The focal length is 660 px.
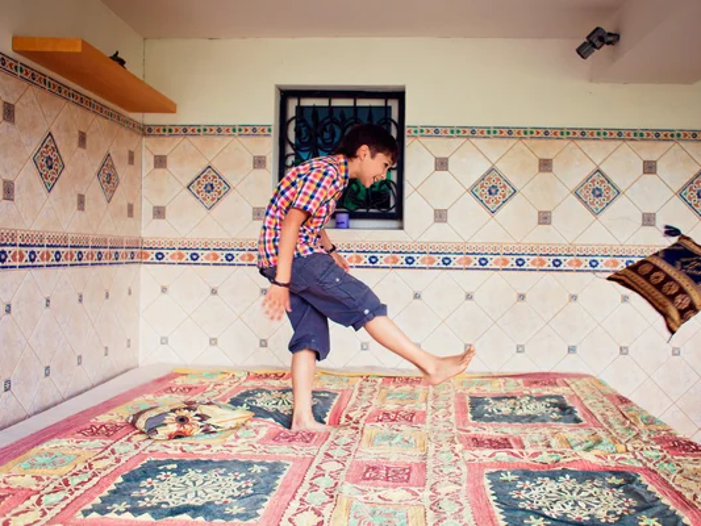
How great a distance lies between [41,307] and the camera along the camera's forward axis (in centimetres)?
272

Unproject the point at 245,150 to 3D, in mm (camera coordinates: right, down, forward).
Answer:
(-591, -632, 3702)

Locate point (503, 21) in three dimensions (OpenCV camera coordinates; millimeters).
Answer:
(792, -1253, 3387)

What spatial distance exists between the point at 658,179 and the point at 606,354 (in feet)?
3.29

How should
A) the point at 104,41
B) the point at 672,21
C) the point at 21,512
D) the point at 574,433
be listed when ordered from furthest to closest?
the point at 104,41, the point at 672,21, the point at 574,433, the point at 21,512

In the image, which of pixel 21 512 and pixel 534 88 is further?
pixel 534 88

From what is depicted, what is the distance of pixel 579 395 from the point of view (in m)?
2.73

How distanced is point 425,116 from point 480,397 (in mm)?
1652

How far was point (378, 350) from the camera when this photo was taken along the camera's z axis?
12.1ft

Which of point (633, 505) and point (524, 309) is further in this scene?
point (524, 309)

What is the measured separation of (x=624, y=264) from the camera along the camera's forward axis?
3.58m

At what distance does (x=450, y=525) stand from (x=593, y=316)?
244 cm

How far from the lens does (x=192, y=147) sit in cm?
374

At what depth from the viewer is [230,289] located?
372cm

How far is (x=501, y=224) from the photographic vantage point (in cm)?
362

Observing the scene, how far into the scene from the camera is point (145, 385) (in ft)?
9.62

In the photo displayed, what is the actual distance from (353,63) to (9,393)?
2386mm

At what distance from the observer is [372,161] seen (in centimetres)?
232

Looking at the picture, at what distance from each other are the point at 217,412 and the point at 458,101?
7.37 ft

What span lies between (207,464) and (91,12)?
231 cm

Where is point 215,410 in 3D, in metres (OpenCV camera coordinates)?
(-0.46, 0.50, 2.22)

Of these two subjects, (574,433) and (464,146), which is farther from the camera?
(464,146)

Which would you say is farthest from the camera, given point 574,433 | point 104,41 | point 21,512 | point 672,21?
point 104,41
